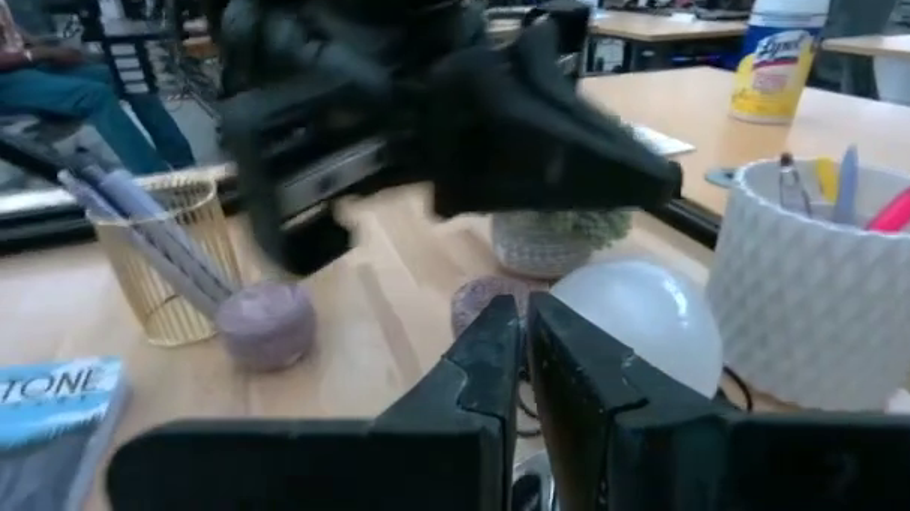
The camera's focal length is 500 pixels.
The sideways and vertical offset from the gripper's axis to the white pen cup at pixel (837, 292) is 16.5 centimeters right and 5.6 centimeters down.
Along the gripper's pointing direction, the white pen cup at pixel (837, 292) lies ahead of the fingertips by 12.3 centimeters.
